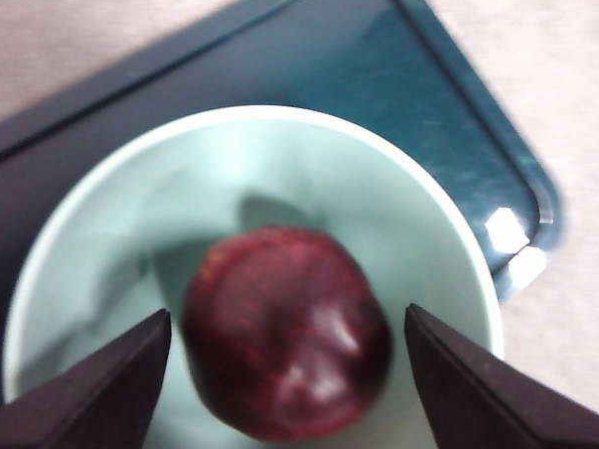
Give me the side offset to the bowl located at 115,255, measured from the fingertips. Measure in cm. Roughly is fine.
5 centimeters left.

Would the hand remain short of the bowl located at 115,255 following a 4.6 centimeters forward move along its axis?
No.

